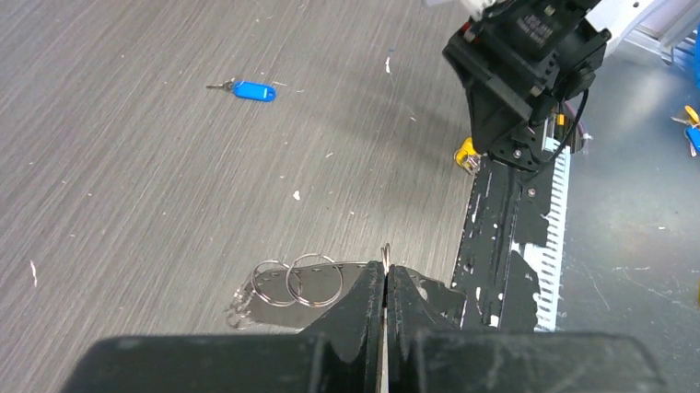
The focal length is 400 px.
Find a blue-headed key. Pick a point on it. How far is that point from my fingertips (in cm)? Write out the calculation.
Where the fingertips would meet: pixel (383, 271), depth: about 14.9 cm
Blue-headed key: pixel (250, 91), depth: about 47.0 cm
Ahead = object depth - fingertip depth = 47.0 - 14.9 = 32.1 cm
Right of the fingertips: about -16.3 cm
Down from the fingertips: about -17.4 cm
Total distance = sqrt(ahead^2 + right^2 + down^2) = sqrt(32.1^2 + (-16.3)^2 + (-17.4)^2) = 40.0 cm
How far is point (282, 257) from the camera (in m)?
0.406
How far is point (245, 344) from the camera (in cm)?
3.4
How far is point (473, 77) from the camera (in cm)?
36.3
